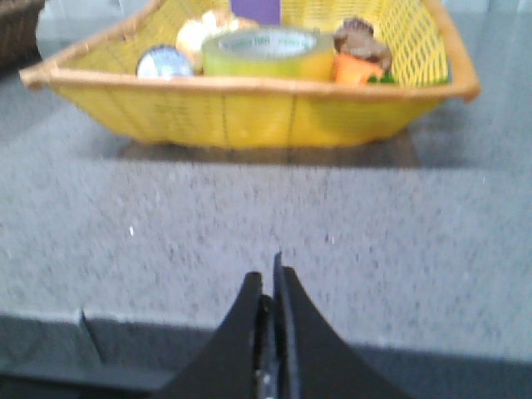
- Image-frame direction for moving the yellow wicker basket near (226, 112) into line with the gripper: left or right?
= right
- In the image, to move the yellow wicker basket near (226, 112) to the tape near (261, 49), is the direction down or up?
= up
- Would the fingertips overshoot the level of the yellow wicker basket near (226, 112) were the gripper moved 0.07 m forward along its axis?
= No
